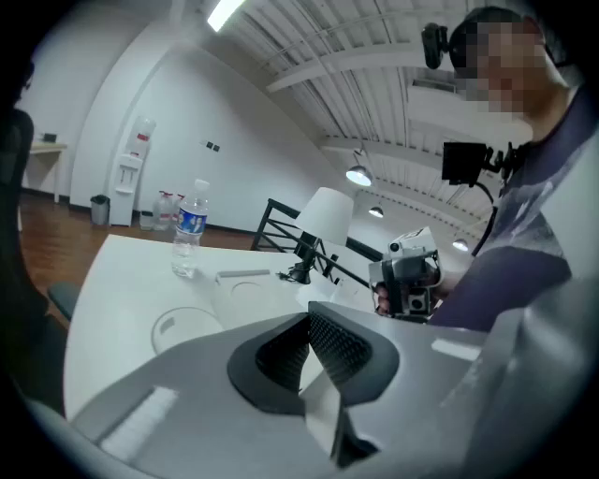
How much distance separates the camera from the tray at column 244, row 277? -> 0.29 m
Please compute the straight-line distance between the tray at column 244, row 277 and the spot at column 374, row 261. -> 0.85 m
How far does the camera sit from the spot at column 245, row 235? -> 2.90 m
